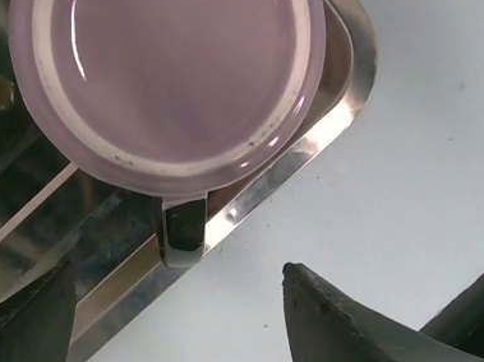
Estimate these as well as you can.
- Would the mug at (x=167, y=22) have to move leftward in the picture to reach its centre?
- no
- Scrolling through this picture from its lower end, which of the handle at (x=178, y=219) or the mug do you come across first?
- the handle
